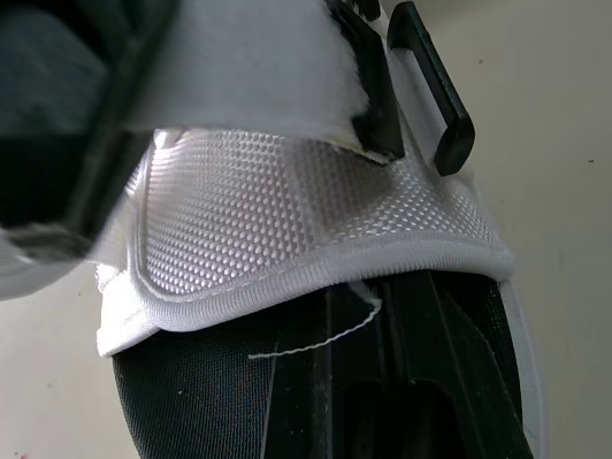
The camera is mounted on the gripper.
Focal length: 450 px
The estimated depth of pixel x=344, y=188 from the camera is 75 millimeters.
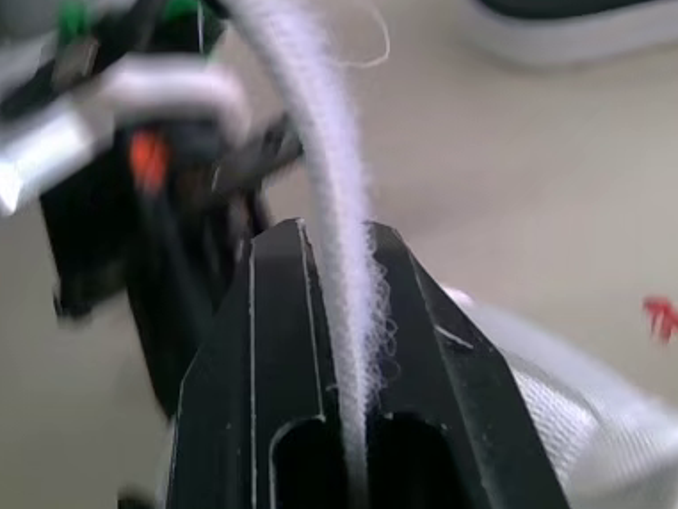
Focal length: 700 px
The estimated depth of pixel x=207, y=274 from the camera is 180 millimeters.
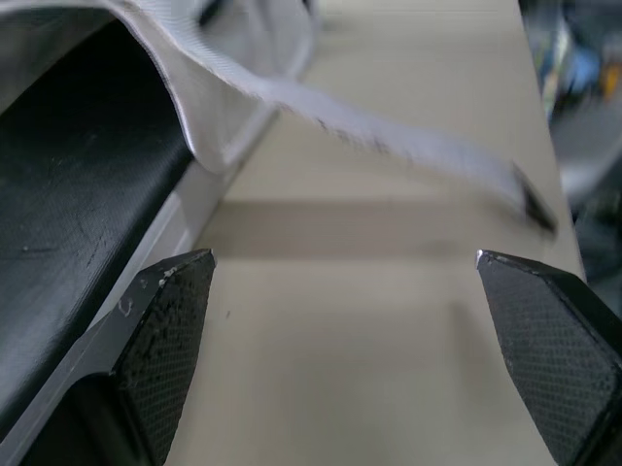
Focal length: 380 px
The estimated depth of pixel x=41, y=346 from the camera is 93 millimeters.
